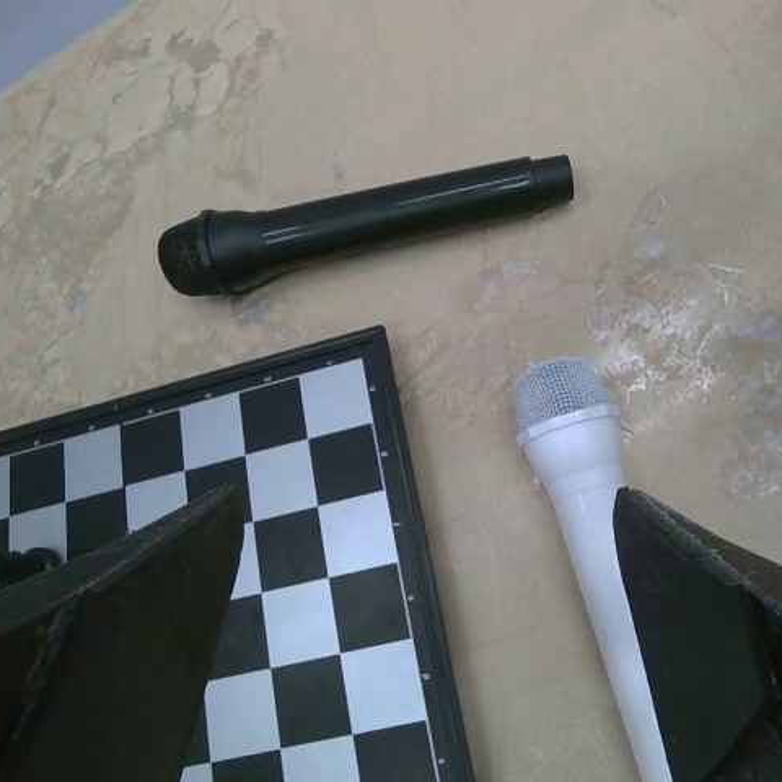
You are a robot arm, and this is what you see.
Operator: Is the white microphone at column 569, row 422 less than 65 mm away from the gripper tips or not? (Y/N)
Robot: N
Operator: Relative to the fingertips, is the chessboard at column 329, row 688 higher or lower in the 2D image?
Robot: lower
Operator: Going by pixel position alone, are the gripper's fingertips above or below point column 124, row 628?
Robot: above
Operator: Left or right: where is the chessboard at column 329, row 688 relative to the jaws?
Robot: left
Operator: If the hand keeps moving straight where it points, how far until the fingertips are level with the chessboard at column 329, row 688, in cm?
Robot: 1.4 cm
